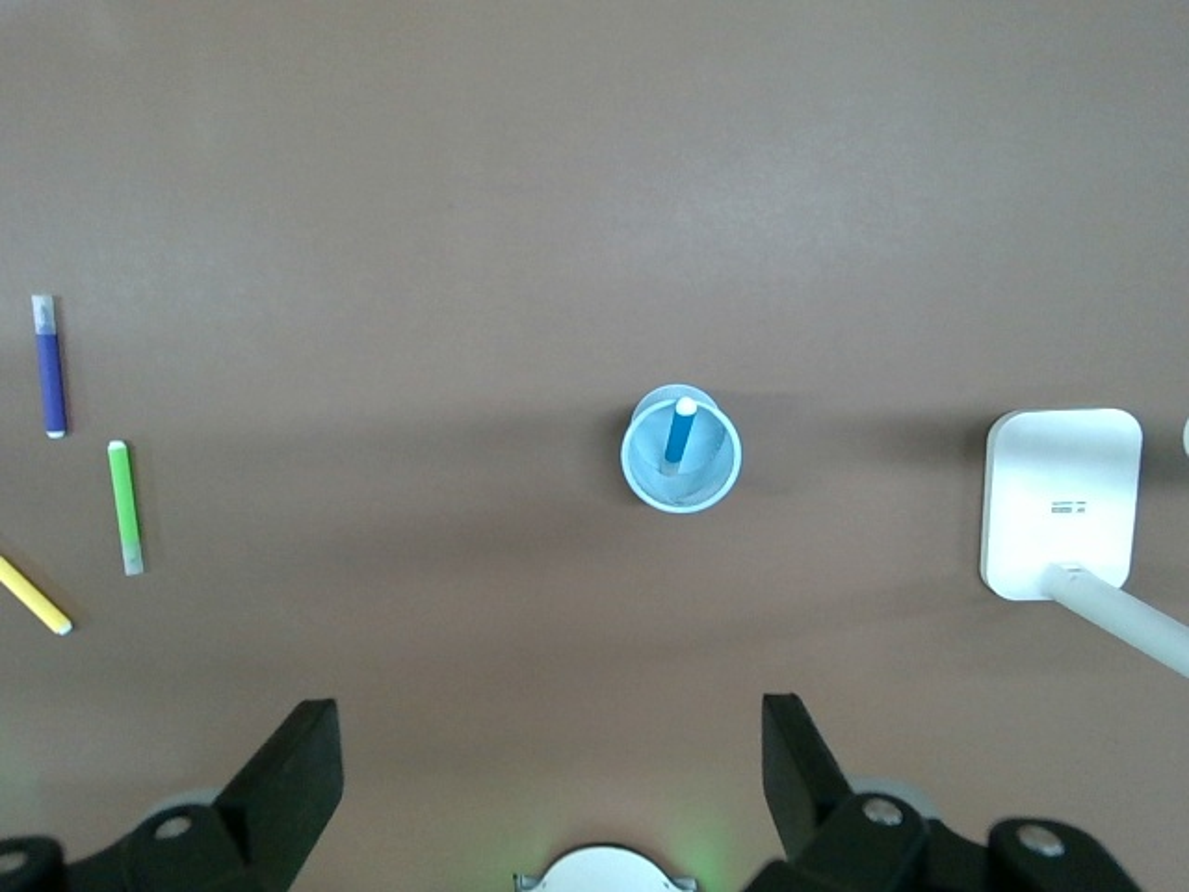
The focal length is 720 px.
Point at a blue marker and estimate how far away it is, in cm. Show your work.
Pixel: (43, 305)
Opposite edges: (43, 297), (57, 437)
Size in the image = √((57 − 43)² + (437 − 297)²) = 141 px
Real size ≈ 13.2 cm
Distance from the camera = focal length × real size ÷ size in the image = 720 × 13.2 ÷ 141 = 67.4 cm
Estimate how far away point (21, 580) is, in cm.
71.3
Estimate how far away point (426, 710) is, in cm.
70.9
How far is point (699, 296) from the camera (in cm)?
60.9
